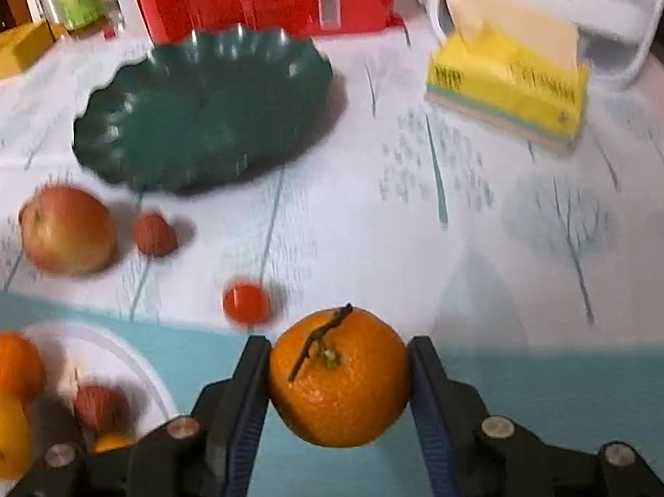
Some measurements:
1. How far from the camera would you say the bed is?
I can't answer that: there isn't a bed in the photo.
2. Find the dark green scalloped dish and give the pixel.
x=206, y=107
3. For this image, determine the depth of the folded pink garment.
I don't see a folded pink garment.
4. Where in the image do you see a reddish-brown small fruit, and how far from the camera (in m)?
x=101, y=406, 0.18 meters
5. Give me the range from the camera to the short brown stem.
0.10 meters
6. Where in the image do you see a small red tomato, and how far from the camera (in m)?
x=245, y=301, 0.22 meters
